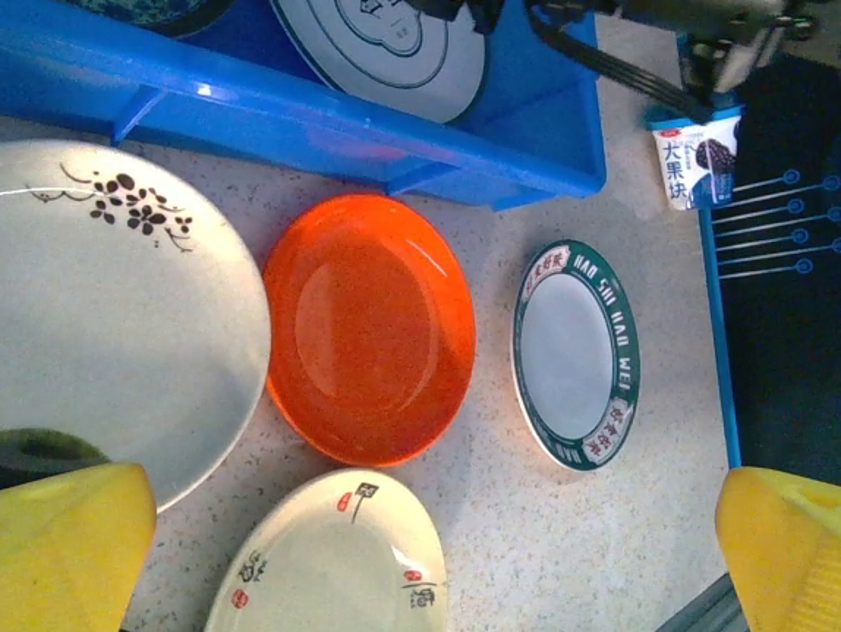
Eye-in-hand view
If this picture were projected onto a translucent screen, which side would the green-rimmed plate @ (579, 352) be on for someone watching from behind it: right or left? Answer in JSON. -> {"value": "left"}
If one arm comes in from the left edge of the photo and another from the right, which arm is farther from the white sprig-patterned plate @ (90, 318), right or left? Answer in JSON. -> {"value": "right"}
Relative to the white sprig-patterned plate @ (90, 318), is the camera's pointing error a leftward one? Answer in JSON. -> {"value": "no"}
